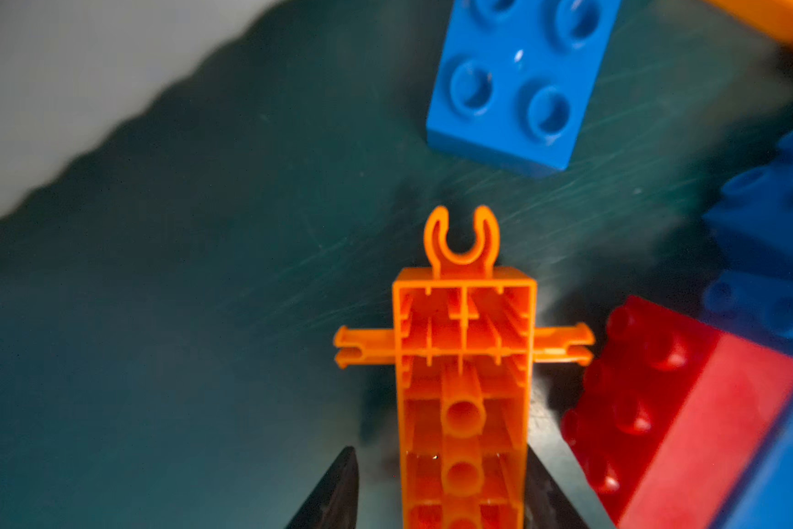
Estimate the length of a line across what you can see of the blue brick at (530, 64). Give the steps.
Physical size ≈ 3.2 cm
Endpoints: (445, 40), (594, 82)
Size in pixels = √((594 − 445)² + (82 − 40)²) = 155 px
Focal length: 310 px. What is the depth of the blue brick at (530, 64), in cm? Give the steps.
Depth = focal length × physical size / size in pixels = 310 × 3.2 / 155 = 6.4 cm
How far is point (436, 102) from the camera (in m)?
0.068
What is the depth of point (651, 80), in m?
0.079
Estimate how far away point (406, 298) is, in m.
0.077
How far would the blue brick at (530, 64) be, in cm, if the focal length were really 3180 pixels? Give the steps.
Depth = focal length × physical size / size in pixels = 3180 × 3.2 / 155 = 65.7 cm
